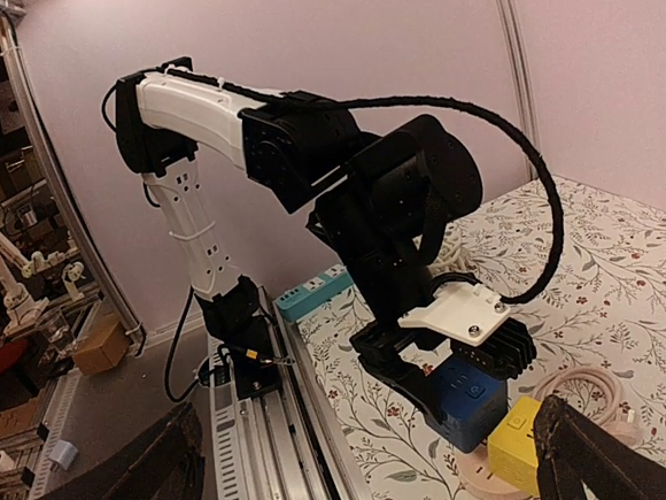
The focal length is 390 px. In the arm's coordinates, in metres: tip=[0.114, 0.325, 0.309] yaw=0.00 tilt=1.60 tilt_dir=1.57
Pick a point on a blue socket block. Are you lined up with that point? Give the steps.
Blue socket block: pixel (472, 397)
Going straight down, the gripper lands: below the picture
Gap right in the picture ≈ 0.038 m
Gap up in the picture ≈ 0.144 m
Picture right, in the arm's axes = (cos(yaw), sin(yaw)) = (cos(0.00), sin(0.00)) = (1.000, 0.000)
Picture up, in the arm's axes = (-sin(yaw), cos(yaw)) = (0.000, 1.000)
Move = gap right · picture right + gap up · picture up = 0.038 · (1.000, 0.000) + 0.144 · (0.000, 1.000) = (0.038, 0.144) m
New position = tip + move = (0.114, 0.325) + (0.038, 0.144) = (0.152, 0.469) m
Distance to move = √(0.038² + 0.144²) = 0.149 m
Lined up (within 0.02 m)? 0.149 ≥ 0.02, so no
